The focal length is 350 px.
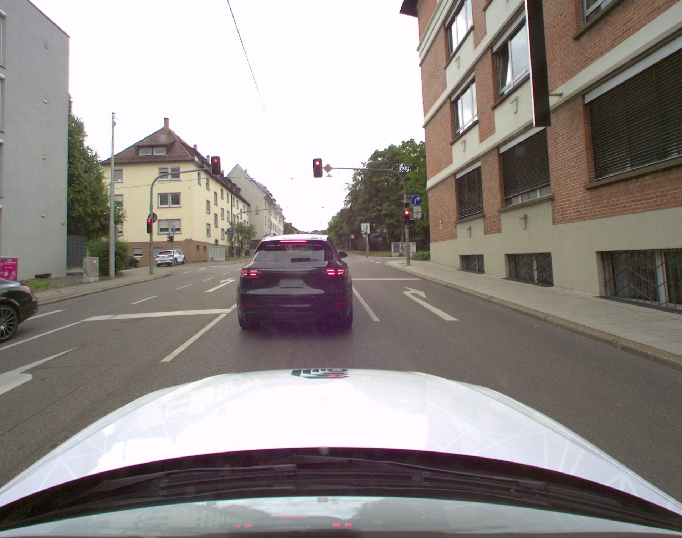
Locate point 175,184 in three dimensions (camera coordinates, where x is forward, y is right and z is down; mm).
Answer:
(35816, -18228, -9136)

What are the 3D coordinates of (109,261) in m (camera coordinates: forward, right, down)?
(16.84, -11.91, -0.40)

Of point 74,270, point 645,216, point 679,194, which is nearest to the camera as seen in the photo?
point 679,194

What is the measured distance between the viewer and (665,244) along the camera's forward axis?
690cm

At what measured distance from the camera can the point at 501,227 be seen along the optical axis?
41.0 ft

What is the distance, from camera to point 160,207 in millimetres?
35794

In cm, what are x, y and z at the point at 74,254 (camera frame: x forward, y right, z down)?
(1767, -1451, -77)

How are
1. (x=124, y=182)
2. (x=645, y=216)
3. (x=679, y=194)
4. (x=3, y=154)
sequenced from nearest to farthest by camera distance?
(x=679, y=194) < (x=645, y=216) < (x=3, y=154) < (x=124, y=182)

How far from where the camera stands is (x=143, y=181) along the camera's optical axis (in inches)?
1400

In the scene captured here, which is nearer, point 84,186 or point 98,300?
point 98,300

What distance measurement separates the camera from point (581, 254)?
8.93 m

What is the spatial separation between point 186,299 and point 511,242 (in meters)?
10.4

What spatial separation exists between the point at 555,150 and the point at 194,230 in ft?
114

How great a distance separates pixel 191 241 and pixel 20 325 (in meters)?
32.2

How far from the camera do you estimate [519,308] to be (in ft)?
25.3

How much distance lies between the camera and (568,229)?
932 cm

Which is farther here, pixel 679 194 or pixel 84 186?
pixel 84 186

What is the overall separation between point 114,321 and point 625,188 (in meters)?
11.1

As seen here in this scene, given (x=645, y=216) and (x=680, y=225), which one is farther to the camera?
(x=645, y=216)

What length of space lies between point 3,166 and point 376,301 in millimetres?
16314

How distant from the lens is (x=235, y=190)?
58838 mm

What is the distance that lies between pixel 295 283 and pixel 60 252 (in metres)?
17.4

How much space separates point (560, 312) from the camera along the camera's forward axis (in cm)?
702
